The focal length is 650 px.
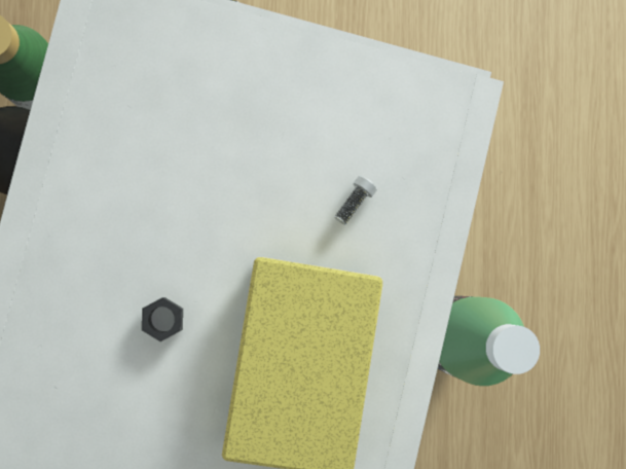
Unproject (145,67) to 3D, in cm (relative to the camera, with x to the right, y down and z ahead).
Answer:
(-8.7, -8.6, 34.3)

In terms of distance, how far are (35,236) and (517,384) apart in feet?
1.48

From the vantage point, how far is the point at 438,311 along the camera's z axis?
34.6 cm

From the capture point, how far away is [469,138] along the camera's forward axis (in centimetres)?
35.4

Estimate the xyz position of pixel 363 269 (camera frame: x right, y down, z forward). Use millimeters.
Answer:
(27, 19, 344)

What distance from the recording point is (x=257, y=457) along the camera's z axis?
11.94 inches

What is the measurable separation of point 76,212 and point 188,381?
10.3cm

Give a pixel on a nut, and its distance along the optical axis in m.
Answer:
(148, 316), 0.323 m

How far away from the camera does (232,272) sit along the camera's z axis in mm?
339

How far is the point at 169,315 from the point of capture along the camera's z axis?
334 mm

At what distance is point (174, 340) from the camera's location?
33.4 centimetres

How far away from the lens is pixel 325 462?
0.31 meters

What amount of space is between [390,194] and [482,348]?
142mm

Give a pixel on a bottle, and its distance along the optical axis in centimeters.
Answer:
(486, 341), 42.4 centimeters

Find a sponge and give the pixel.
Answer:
[302,368]

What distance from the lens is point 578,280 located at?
61.6 centimetres
